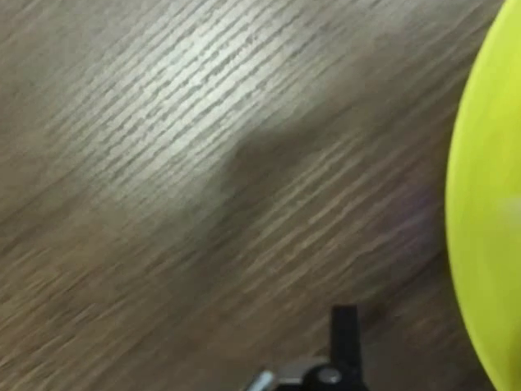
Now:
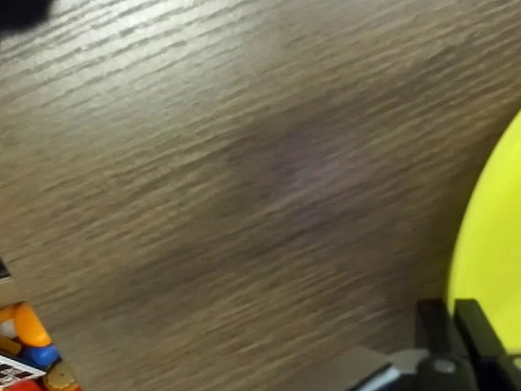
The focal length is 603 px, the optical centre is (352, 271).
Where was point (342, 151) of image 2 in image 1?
[34, 148]
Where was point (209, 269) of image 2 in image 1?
out of view
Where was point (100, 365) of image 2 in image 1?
out of view
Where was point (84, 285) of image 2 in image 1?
out of view
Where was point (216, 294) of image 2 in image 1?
out of view
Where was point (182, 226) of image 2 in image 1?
out of view
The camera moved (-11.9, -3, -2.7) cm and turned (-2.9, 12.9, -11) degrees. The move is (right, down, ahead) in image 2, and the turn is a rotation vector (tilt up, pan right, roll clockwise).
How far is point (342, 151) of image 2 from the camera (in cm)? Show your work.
In image 1: (34, 148)
Lens distortion: small
Corrected for the turn = (34, 148) rotated by (2.9, -12.9, 11) degrees = (-133, 9)
Shift in x = -133 − 342 = -475 px
Pixels from centre = -133 − 352 = -485 px
Depth = (focal length × move right − pixels from centre × move ahead) / shift = (603 × (-11.9) − (-485) × (-2.7)) / (-475) = (-7175.7 − 1309.5) / (-475) = -8485.2 / (-475) = 17.9 cm
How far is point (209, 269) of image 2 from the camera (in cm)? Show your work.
In image 1: out of view, so can't triangulate
Depth by eye ≈ 18.1 cm
